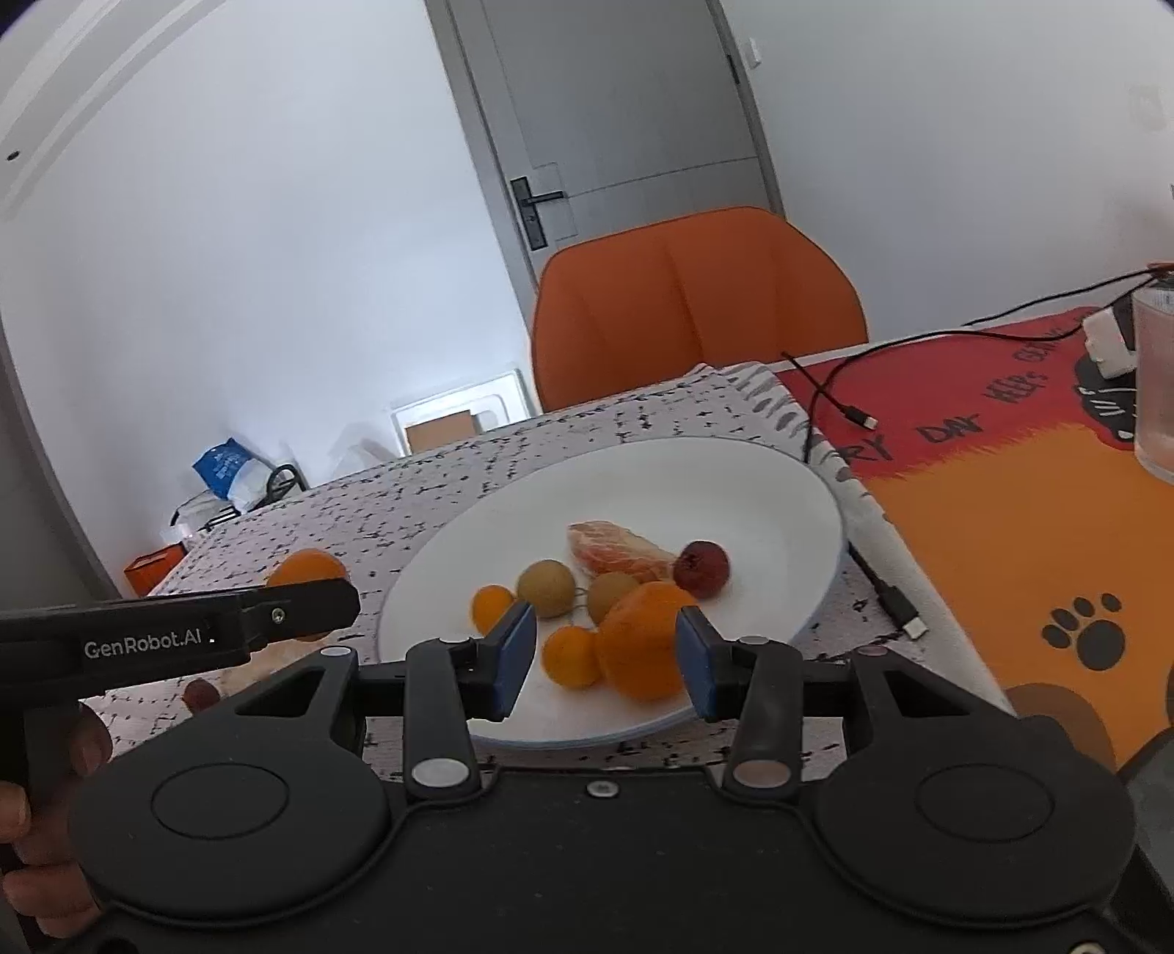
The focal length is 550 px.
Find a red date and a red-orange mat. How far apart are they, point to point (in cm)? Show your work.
Red date: at (703, 566), depth ≈ 22.0 cm
Red-orange mat: at (1027, 469), depth ≈ 24.6 cm
Offset across the image ≈ 20.7 cm
Depth offset = 24.6 - 22.0 = 2.6 cm
Distance = √(offset across the image² + depth offset²) = √(20.7² + 2.6²) = 20.9 cm
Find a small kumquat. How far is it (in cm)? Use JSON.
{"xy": [571, 656], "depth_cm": 19.6}
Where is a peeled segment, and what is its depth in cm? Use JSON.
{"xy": [618, 550], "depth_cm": 24.9}
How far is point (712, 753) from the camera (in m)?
0.166
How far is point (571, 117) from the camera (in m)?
1.365
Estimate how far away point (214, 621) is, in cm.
10.8
